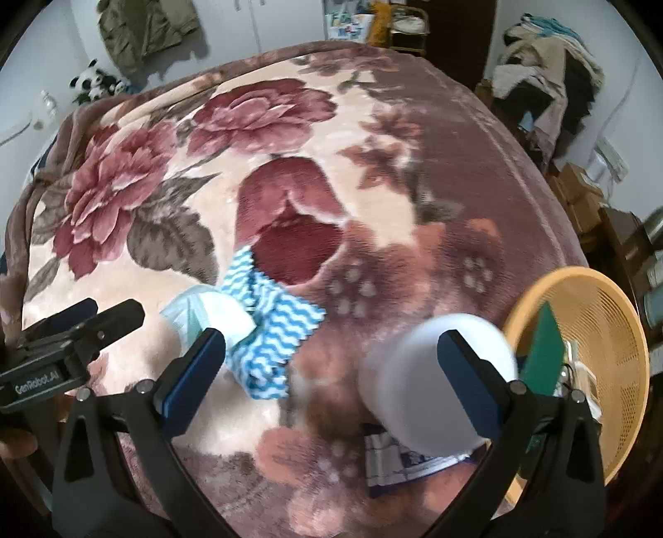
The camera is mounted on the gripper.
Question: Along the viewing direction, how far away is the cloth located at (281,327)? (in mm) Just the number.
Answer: 273

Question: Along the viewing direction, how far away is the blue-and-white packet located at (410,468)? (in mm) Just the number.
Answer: 191

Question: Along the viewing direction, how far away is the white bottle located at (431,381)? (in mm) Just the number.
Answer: 130

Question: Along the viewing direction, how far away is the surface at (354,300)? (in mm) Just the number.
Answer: 288

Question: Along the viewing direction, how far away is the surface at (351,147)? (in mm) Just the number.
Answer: 433

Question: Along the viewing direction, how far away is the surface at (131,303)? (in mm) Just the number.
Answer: 121

